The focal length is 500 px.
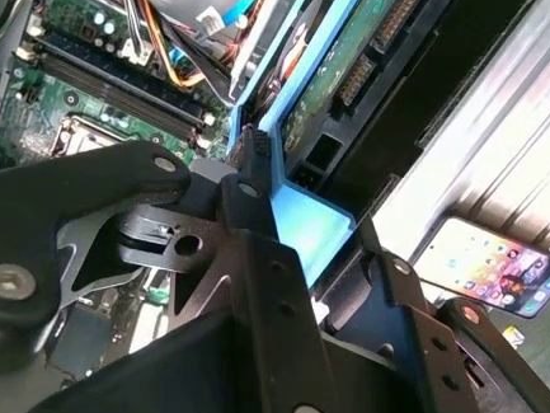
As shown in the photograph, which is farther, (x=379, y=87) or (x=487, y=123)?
(x=487, y=123)

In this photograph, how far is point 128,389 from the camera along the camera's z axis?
2.49 inches

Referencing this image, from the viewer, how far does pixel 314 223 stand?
0.13 m

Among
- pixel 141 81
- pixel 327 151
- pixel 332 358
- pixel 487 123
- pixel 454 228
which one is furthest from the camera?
pixel 454 228

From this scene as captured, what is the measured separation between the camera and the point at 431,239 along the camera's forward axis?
485 millimetres

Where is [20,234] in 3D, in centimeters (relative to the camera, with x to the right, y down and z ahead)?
(-3.8, 0.4, 7.4)

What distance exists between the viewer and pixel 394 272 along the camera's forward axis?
0.399 feet

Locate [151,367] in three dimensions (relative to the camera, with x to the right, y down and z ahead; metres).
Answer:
(-0.017, 0.022, 0.068)

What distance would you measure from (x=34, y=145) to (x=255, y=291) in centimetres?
40.3

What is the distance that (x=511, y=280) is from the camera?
0.51m

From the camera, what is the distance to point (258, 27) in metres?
0.27

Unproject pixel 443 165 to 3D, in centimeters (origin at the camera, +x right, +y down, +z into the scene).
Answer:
(15.3, -3.7, 46.2)

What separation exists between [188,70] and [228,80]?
0.05 meters

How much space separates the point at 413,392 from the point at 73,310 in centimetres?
42.5

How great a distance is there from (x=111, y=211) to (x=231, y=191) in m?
0.03

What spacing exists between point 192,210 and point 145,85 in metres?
0.30

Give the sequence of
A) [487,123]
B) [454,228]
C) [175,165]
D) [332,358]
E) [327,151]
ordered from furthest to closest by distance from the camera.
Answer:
[454,228] > [487,123] > [327,151] > [175,165] > [332,358]

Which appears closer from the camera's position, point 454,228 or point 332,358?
point 332,358

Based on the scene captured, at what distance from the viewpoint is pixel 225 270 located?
0.10 m

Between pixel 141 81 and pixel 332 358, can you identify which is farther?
pixel 141 81

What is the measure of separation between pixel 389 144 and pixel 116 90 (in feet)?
1.03

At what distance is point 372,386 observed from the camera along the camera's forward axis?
0.276 feet

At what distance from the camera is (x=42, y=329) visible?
65mm
